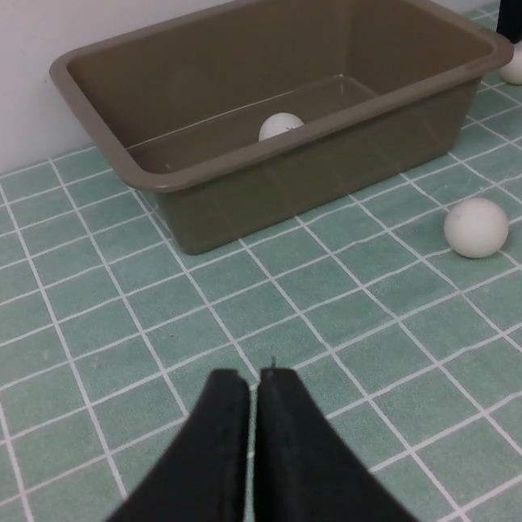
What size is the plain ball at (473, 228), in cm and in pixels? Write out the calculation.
Real span ≈ 4.0 cm
Opposite edges: (444, 228), (508, 228)
Span in the image = 508 - 444 = 64 px
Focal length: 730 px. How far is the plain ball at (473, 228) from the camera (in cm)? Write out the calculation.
Depth = focal length × real span / span in the image = 730 × 4.0 / 64 = 45.6 cm
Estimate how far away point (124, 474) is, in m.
0.398
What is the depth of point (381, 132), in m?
0.524
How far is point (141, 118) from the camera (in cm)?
64.5
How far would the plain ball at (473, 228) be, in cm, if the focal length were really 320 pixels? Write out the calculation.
Depth = focal length × real span / span in the image = 320 × 4.0 / 64 = 20.0 cm
